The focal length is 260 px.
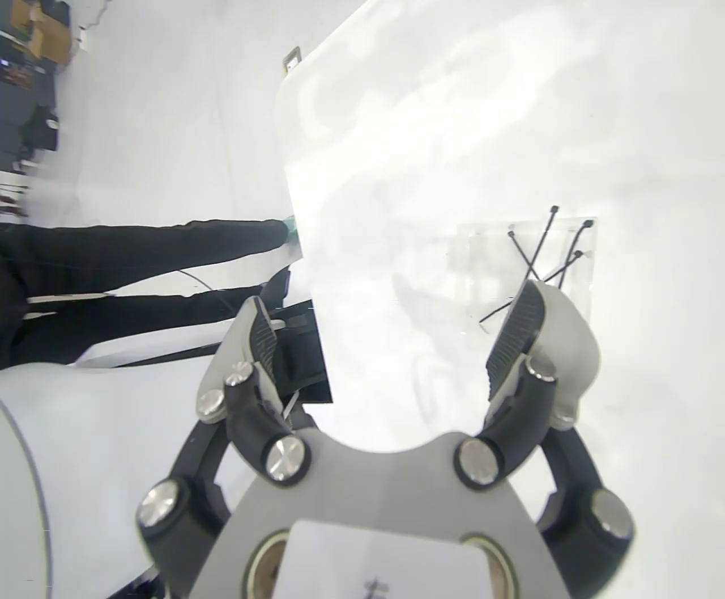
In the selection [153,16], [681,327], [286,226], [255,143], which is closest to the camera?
[681,327]

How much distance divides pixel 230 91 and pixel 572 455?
6.794ft

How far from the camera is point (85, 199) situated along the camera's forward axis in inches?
98.15

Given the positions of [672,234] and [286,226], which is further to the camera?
[286,226]

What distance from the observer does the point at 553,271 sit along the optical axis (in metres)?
0.210

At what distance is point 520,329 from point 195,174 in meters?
2.181

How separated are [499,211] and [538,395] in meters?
0.195

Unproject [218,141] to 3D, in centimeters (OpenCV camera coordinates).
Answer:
(-101.8, -85.3, 155.3)

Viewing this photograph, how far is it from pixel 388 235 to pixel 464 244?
8.5 cm

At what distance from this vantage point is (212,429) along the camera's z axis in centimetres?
7.6

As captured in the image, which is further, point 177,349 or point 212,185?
point 212,185

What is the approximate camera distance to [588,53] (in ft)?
0.644

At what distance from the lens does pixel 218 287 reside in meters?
1.583

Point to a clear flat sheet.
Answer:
(487, 243)

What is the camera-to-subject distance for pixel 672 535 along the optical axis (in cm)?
18.1

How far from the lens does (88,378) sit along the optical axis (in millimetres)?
223

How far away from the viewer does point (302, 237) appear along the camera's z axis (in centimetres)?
34.7

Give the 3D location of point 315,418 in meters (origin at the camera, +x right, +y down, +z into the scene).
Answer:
(-0.203, 0.409, 0.747)
